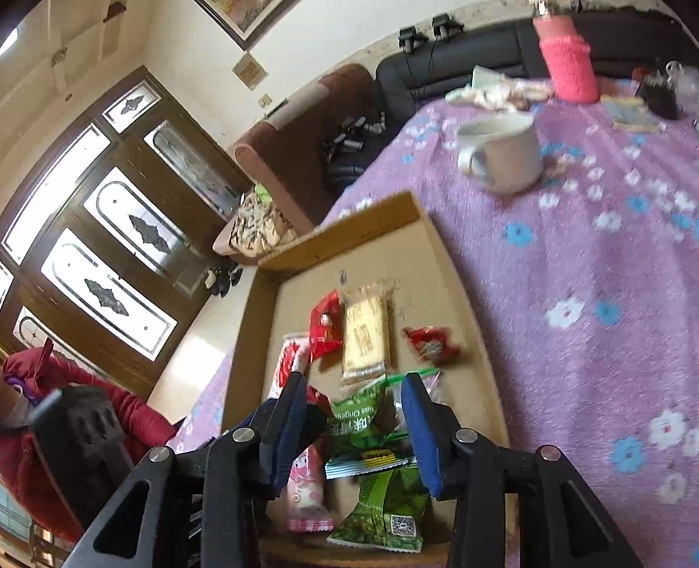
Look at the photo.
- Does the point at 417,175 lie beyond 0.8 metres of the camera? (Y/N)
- N.
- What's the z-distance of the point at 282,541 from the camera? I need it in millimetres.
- 144 millimetres.
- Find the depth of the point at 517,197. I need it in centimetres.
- 23.8 centimetres.
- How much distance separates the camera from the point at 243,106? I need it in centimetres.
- 224.6 centimetres.
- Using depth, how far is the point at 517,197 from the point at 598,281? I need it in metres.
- 0.124 metres.
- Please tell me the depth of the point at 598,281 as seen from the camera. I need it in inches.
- 5.7 inches.
